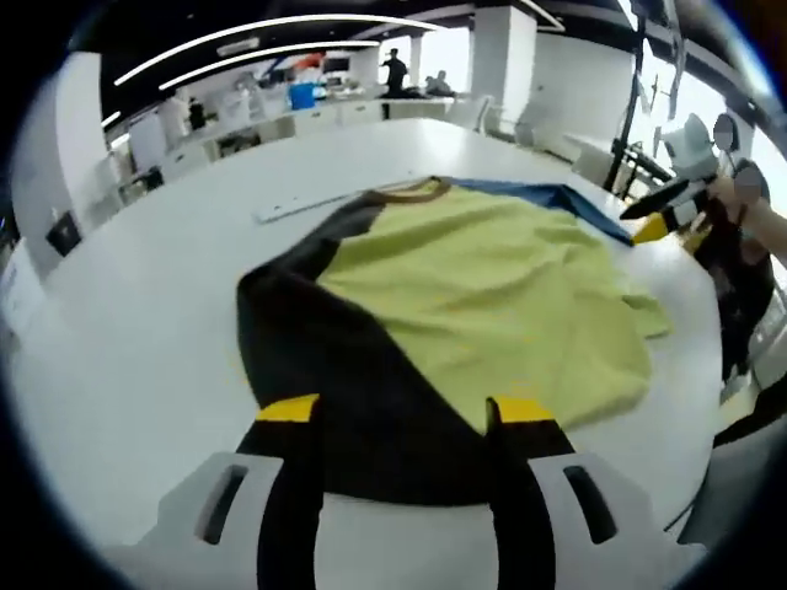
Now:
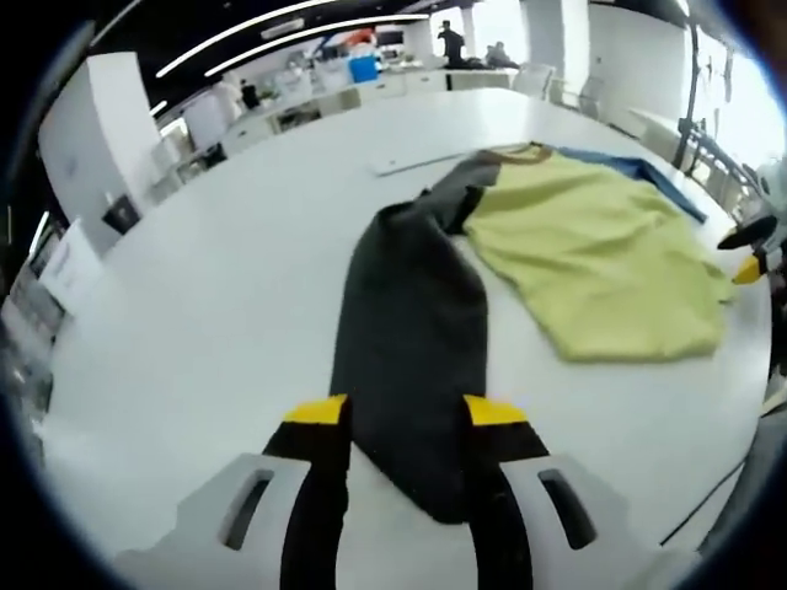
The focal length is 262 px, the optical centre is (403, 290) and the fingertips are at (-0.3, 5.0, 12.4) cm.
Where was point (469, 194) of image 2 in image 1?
[323, 249]
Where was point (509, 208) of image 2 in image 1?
[375, 258]
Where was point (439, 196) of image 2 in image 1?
[301, 251]
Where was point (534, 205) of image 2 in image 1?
[408, 252]
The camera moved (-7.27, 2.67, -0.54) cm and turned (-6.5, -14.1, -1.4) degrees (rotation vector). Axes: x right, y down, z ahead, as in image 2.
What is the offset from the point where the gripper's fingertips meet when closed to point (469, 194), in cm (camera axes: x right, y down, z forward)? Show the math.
In image 1: (323, 249)
Lens distortion: too large to triangulate
Estimated depth: about 22.4 cm
Right of the camera: about 6.0 cm
Down from the camera: about -8.8 cm
Offset = (right, down, depth) - fingertips = (6.0, -8.8, 22.4) - (-0.3, 5.0, 12.4) = (6.3, -13.8, 10.0) cm
Would the fingertips close on that exact spot? no
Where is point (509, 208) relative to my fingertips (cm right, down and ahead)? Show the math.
In image 1: (375, 258)
Lens distortion: too large to triangulate
Estimated depth: about 23.7 cm
Right of the camera: about 10.6 cm
Down from the camera: about -8.2 cm
Offset = (right, down, depth) - fingertips = (10.6, -8.2, 23.7) - (-0.3, 5.0, 12.4) = (10.9, -13.2, 11.3) cm
Would the fingertips close on that exact spot? no
